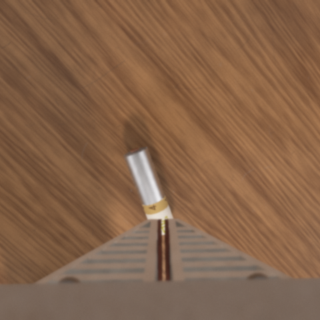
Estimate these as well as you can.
[request] What's the depth to the surface at <170, 135>? Round it.
[reply] approximately 7 inches
[request] Give the depth of the battery seen at <148, 185> relative to the camera. Round it.
[reply] approximately 6 inches
[request] Say the depth of the surface at <115, 76>. Round it.
[reply] approximately 6 inches
[request] The surface at <6, 140> is how far from the battery seen at <148, 185>? Round it.
[reply] approximately 3 inches
